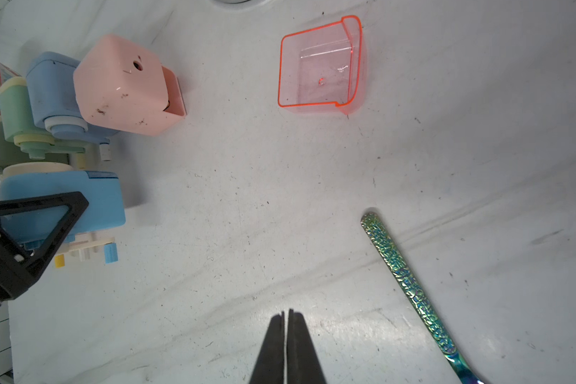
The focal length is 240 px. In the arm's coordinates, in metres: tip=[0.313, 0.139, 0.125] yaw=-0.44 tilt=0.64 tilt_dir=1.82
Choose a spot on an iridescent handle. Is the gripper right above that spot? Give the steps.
Iridescent handle: pixel (372, 225)
Spot straight below the gripper: (346, 259)
Error right in the picture ≈ 0.021 m
Error up in the picture ≈ 0.028 m
Picture right, in the arm's axes = (cos(yaw), sin(yaw)) = (cos(-0.44), sin(-0.44)) = (0.905, -0.426)
Picture up, in the arm's axes = (-sin(yaw), cos(yaw)) = (0.426, 0.905)
Move = error right * picture right + error up * picture up = 0.021 * (0.905, -0.426) + 0.028 * (0.426, 0.905) = (0.031, 0.016) m
Target = tip + move = (0.313, 0.139) + (0.031, 0.016) = (0.344, 0.155) m
Length of the move = sqrt(0.031^2 + 0.016^2) = 0.035 m
Lined up (within 0.02 m)? 0.035 >= 0.02, so no
